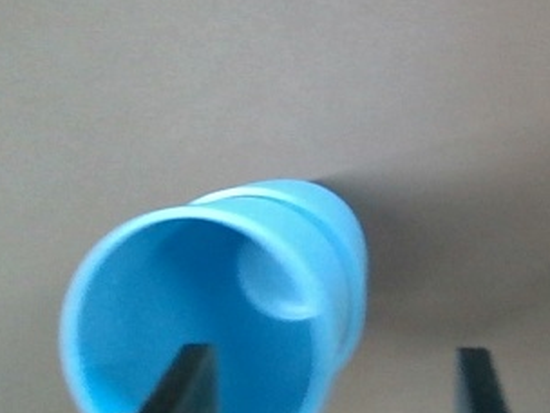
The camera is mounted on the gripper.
Query: What's the range from the camera to the point at (426, 163)?
Result: ~33.8 cm
Query: Distance of the point at (18, 183) from camera < 82 cm?
Result: yes
Query: Report the depth value at the point at (76, 254).
Result: ~38.7 cm
Query: How far back from the lens is the point at (199, 147)?
Result: ~36.3 cm
Query: Which of the point at (156, 348) or the point at (257, 245) is the shorter distance from the camera?
Result: the point at (156, 348)
Query: What distance is the point at (174, 134) from the camera at?
Result: ~36.5 cm
